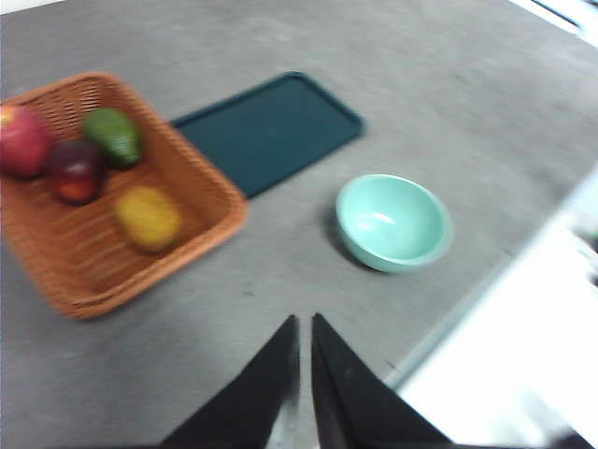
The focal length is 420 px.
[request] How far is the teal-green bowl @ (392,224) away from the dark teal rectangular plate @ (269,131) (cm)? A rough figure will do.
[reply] I'd say 22 cm.
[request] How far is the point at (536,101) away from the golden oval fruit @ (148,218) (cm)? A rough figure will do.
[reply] I'd say 65 cm.
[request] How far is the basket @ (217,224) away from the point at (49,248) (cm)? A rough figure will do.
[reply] I'd say 16 cm.
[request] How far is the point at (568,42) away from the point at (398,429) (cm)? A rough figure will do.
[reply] I'd say 103 cm.
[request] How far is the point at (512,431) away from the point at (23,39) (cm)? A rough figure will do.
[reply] I'd say 82 cm.
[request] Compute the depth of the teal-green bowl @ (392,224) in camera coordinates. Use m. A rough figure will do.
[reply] It's 0.50 m away.
